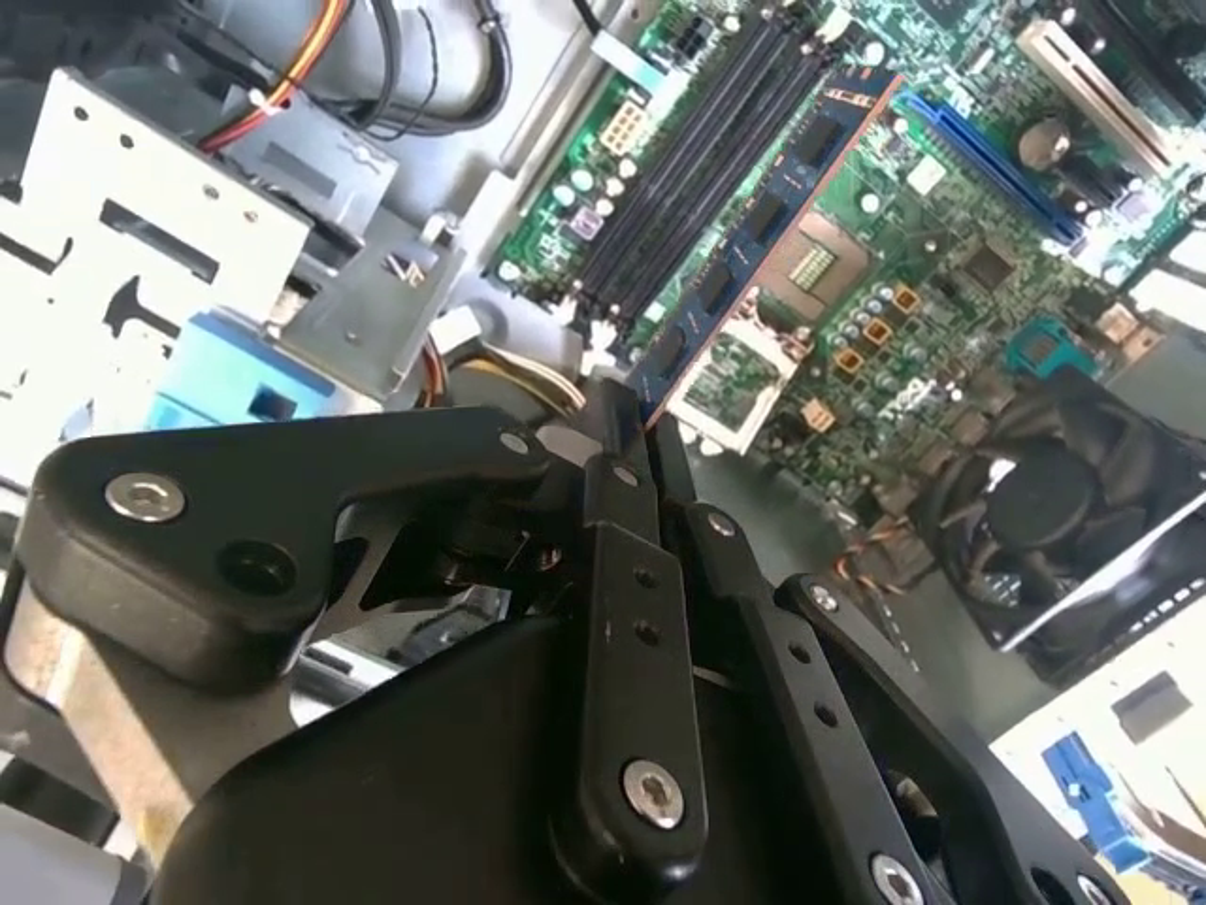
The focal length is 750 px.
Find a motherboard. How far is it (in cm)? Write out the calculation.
Pixel: (848, 221)
Endpoints: (492, 263), (1150, 263)
Size in pixels = 1150 − 492 = 658 px
Physical size ≈ 30.1 cm
Depth = focal length × physical size / size in pixels = 750 × 30.1 / 658 = 34.3 cm
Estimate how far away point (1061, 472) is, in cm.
28.5
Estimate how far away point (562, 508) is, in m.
0.108
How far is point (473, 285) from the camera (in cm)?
34.9
